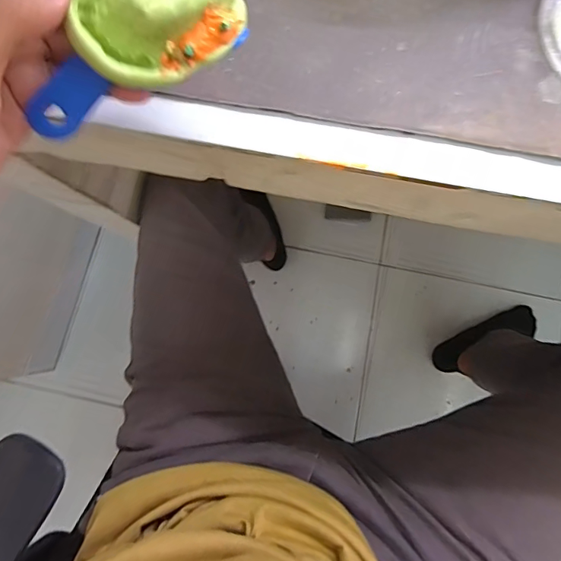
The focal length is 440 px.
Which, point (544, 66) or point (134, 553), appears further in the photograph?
point (134, 553)

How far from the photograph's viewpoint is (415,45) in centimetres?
21.9

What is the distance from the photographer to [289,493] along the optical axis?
1.416 ft

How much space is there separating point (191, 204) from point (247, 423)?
26.0cm

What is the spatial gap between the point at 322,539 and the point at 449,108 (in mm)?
358

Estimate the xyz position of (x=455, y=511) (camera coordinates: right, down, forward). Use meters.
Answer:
(0.178, 0.222, 0.494)

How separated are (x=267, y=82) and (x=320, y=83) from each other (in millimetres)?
29

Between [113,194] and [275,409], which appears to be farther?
[275,409]

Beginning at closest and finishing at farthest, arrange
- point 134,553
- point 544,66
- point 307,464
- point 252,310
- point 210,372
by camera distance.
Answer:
point 544,66
point 134,553
point 307,464
point 210,372
point 252,310

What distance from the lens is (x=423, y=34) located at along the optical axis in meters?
0.219

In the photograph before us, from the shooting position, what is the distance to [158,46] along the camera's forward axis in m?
0.168

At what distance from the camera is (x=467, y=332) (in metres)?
0.968

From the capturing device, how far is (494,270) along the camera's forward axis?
945mm

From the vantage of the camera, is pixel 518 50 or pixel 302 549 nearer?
pixel 518 50

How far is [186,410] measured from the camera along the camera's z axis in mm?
516

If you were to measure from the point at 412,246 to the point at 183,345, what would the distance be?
0.595m

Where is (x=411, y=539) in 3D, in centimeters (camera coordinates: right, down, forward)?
(12.6, 23.6, 47.4)

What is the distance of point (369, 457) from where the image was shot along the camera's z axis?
0.551 meters

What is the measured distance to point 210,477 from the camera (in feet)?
1.493

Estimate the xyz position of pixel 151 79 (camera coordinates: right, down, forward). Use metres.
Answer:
(-0.053, -0.084, 0.169)

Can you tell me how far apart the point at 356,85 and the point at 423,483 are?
448 mm

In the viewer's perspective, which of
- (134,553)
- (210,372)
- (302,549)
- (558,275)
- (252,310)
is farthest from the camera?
(558,275)

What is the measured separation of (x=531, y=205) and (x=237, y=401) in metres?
0.414
